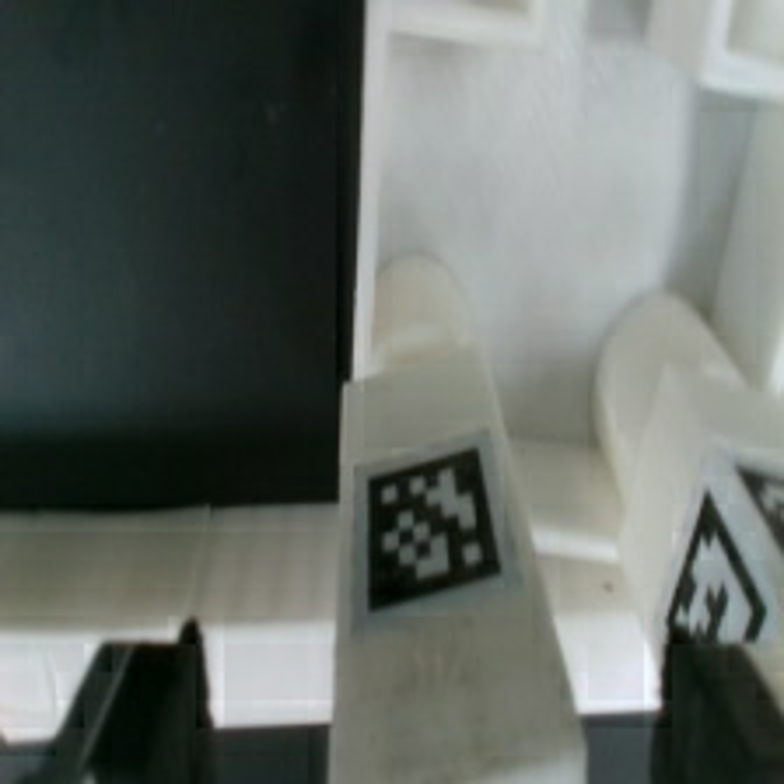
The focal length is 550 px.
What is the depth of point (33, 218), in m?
0.144
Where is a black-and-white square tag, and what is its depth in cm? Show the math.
Location: (435, 523)
Edge pixels: (360, 540), (502, 505)
Apparent span = sqrt((502 - 360)^2 + (540 - 505)^2) = 146 px
Real span: about 2.4 cm
Distance from the camera = focal length * real span / apparent span = 550 * 2.4 / 146 = 9.0 cm
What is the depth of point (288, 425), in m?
0.162
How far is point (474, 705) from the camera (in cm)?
7.1
